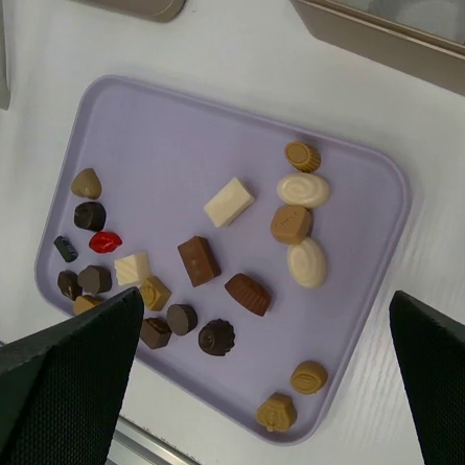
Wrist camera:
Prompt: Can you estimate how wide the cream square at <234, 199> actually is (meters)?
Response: 0.023 meters

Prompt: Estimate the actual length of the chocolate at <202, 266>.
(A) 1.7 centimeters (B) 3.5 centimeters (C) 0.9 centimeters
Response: B

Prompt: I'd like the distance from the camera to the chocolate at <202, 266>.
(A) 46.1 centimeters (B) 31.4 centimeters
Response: B

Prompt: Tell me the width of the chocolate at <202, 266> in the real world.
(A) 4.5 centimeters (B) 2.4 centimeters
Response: B

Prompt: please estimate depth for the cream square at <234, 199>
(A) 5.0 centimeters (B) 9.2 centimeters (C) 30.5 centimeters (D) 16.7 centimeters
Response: C

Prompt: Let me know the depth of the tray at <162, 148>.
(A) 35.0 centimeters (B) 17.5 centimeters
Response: A

